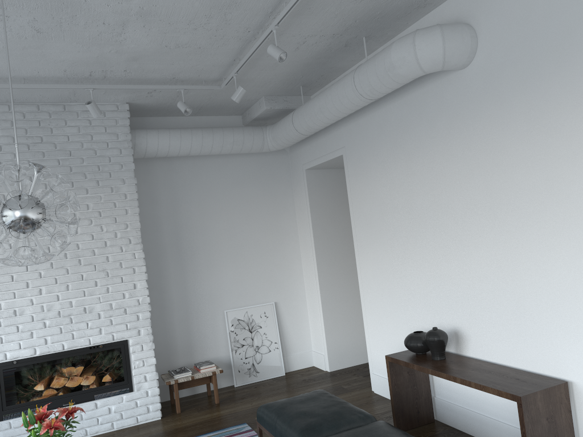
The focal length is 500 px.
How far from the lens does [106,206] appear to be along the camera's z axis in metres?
5.00

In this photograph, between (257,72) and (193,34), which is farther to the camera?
(257,72)

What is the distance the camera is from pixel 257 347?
604 centimetres

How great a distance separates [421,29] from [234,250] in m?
3.50

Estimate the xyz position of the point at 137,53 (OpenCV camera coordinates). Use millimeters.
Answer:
(-1200, -1288, 3933)

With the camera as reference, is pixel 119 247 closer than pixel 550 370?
No

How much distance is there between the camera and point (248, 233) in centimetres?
618

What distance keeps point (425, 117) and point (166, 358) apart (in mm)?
3821

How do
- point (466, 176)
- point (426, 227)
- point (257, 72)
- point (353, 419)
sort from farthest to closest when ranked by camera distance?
point (257, 72)
point (426, 227)
point (466, 176)
point (353, 419)

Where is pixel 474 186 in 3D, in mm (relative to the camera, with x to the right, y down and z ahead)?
(1297, -228, 3577)

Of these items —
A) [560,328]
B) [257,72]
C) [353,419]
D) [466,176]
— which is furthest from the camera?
[257,72]

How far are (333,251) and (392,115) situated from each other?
2.24 meters

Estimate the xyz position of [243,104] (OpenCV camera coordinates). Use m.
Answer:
(-0.55, -1.30, 5.79)

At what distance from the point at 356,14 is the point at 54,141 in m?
3.09

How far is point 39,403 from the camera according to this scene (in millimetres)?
4651

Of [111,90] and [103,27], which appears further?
[111,90]

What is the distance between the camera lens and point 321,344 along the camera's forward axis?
613cm

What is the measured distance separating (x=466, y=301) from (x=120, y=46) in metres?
3.21

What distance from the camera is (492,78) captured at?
333 cm

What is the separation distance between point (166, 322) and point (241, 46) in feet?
10.6

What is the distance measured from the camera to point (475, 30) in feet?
11.3

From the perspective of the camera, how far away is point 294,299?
6348 mm

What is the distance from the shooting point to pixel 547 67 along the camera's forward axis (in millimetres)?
2954
